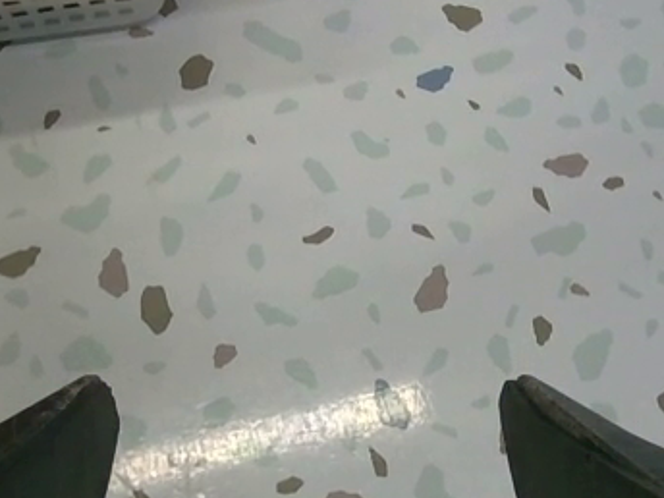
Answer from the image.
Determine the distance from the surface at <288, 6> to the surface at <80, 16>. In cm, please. 9.7 cm or so.
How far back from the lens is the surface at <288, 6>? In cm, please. It's about 36.6 cm away.
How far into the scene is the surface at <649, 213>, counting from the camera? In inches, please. I'd say 13.7 in.
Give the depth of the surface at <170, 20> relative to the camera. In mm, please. 357 mm from the camera.
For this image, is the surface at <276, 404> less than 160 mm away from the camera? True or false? false
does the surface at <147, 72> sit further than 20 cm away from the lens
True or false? true
